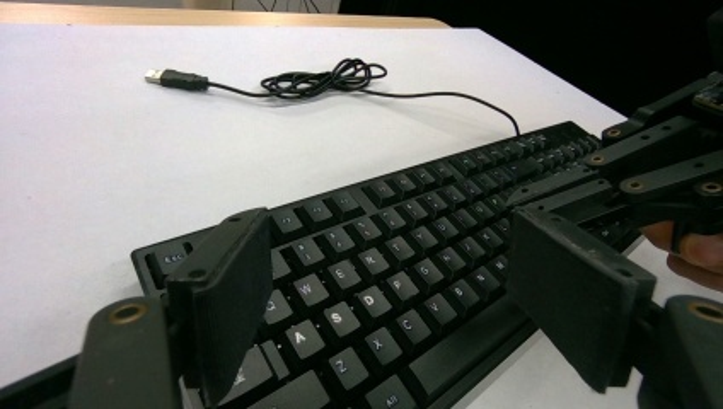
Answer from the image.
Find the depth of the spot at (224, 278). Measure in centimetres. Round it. Roughly 7 cm
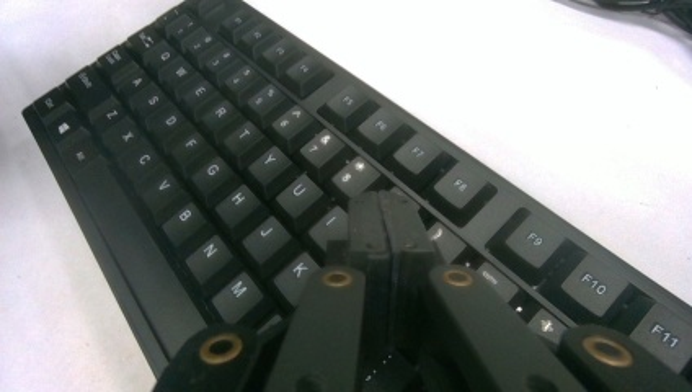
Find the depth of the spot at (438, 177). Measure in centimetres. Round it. Roughly 12 cm
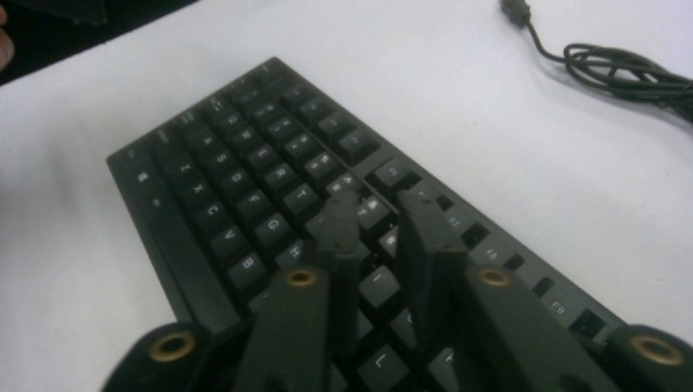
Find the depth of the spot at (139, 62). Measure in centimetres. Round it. Roughly 30 cm
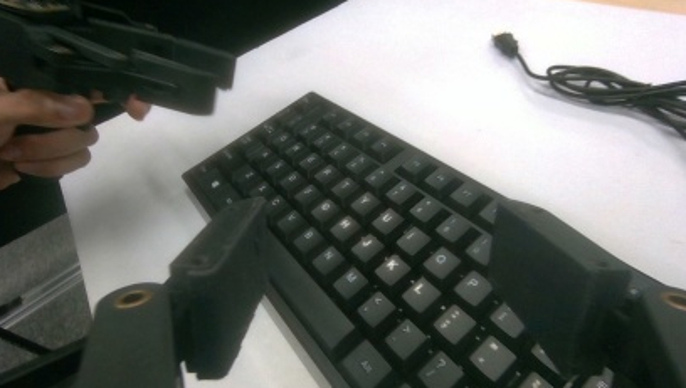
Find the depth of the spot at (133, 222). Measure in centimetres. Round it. Roughly 27 cm
